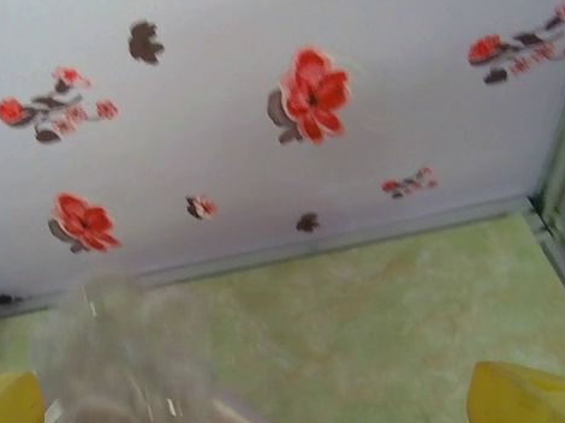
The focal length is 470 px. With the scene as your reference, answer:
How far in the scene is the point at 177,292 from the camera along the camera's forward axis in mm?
634

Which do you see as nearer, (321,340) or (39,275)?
(321,340)

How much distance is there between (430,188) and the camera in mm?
616

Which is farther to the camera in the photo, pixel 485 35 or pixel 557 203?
pixel 557 203

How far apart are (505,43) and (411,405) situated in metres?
0.374

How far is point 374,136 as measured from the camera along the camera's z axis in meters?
0.539

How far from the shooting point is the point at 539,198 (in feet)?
2.093

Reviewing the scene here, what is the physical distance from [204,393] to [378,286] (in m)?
0.380

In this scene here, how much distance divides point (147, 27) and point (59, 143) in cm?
17.4

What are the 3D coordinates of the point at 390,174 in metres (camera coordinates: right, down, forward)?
(0.131, -0.045, 0.588)

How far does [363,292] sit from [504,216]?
0.208m

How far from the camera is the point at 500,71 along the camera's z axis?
19.39 inches

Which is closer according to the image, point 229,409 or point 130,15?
point 229,409

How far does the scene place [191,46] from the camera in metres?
0.430

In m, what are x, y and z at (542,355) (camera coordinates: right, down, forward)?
(0.268, 0.148, 0.503)

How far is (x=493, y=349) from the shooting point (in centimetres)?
51.6

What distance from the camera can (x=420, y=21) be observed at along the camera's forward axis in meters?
0.439

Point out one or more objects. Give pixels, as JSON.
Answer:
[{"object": "clear bottle", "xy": [128, 381]}]
